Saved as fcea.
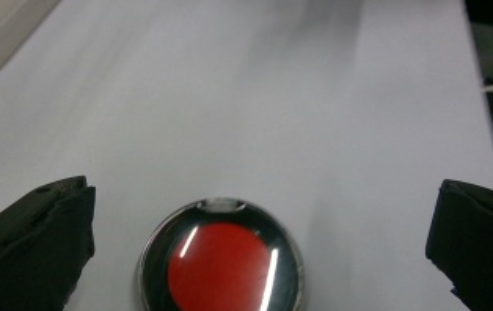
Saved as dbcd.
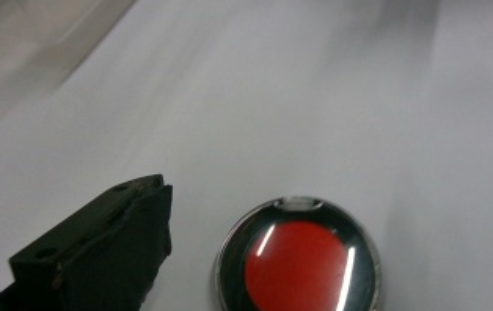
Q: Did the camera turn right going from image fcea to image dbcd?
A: no
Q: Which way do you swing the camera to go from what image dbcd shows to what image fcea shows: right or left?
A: right
